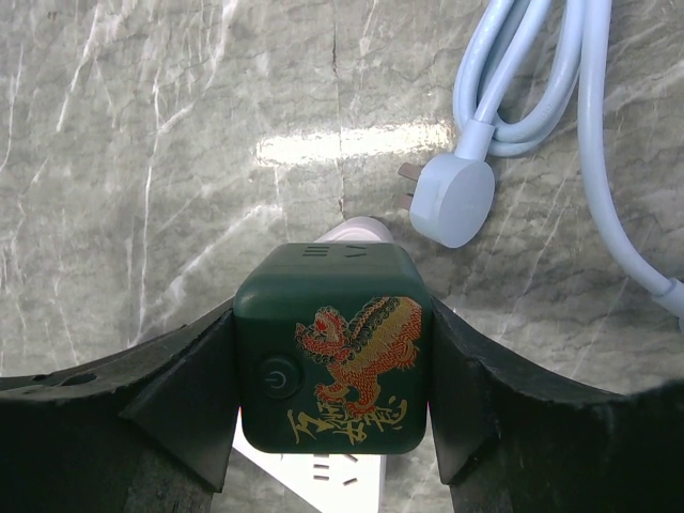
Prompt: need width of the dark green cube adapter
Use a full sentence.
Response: The dark green cube adapter is approximately 5.4 cm in width.

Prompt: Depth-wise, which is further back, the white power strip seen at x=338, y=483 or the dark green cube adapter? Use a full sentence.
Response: Of the pair the white power strip seen at x=338, y=483 and the dark green cube adapter, the one farther out is the white power strip.

